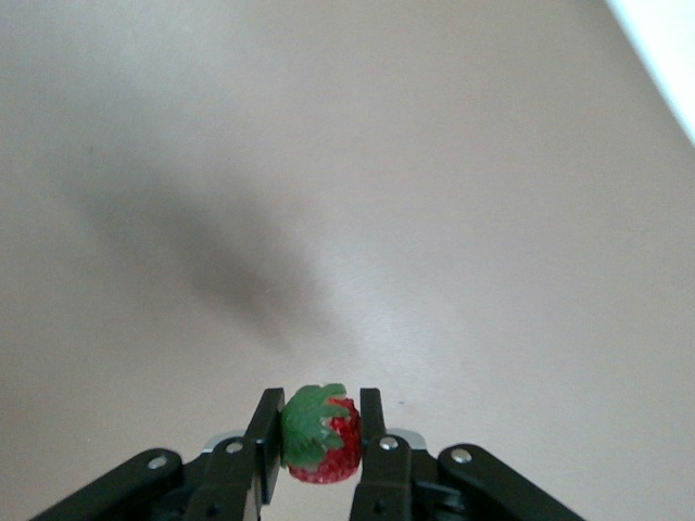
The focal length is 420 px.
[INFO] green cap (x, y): (x=323, y=436)
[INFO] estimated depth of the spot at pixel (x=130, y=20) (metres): 0.244
